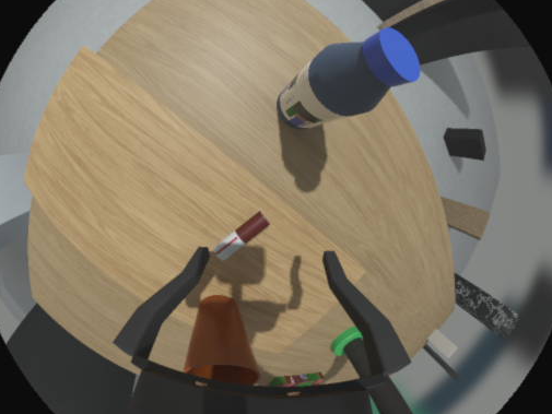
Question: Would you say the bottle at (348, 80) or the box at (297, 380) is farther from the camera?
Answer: the box

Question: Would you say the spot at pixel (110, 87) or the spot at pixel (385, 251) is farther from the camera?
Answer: the spot at pixel (385, 251)

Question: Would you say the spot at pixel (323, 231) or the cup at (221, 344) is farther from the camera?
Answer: the spot at pixel (323, 231)

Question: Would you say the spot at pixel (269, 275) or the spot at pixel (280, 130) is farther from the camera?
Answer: the spot at pixel (269, 275)

